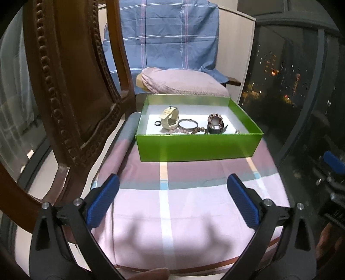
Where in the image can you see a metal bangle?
(188, 124)

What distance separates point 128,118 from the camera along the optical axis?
34.9cm

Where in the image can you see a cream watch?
(170, 120)

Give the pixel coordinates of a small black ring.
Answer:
(157, 123)

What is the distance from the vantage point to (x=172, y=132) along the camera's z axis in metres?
0.355

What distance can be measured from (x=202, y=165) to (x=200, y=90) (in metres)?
0.292

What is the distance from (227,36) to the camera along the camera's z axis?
32.03 inches

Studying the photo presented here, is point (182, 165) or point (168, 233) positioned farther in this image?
point (182, 165)

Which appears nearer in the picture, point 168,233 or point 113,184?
point 113,184

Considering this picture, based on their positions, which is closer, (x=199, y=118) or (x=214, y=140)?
(x=214, y=140)

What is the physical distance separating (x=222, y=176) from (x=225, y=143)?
6.8 centimetres

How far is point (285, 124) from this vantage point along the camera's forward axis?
64.2 centimetres

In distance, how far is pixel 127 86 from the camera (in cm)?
33.9

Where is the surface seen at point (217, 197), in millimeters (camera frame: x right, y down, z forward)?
(82, 111, 213)

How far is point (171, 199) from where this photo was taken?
0.212 meters

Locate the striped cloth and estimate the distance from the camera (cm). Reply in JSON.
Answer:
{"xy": [183, 204], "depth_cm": 20.5}

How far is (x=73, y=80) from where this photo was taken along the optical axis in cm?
13.8

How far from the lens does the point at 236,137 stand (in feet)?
0.805

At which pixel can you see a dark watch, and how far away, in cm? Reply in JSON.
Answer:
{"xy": [215, 125], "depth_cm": 37.6}

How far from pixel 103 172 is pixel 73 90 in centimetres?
14.3

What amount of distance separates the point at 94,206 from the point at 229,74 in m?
1.289

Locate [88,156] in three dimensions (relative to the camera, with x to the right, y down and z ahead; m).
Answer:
(-0.129, 0.031, 0.174)
